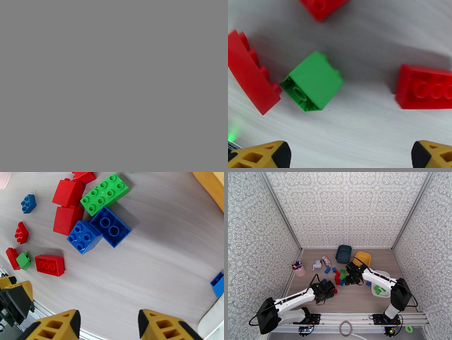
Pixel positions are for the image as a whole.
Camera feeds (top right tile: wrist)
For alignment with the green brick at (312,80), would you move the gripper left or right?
left

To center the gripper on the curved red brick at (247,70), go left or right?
left

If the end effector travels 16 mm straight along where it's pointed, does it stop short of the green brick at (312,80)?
Yes.

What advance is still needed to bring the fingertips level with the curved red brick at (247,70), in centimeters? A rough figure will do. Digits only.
3

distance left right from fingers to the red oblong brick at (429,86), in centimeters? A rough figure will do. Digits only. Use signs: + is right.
7

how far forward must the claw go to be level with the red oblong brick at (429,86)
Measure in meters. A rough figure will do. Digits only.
0.04

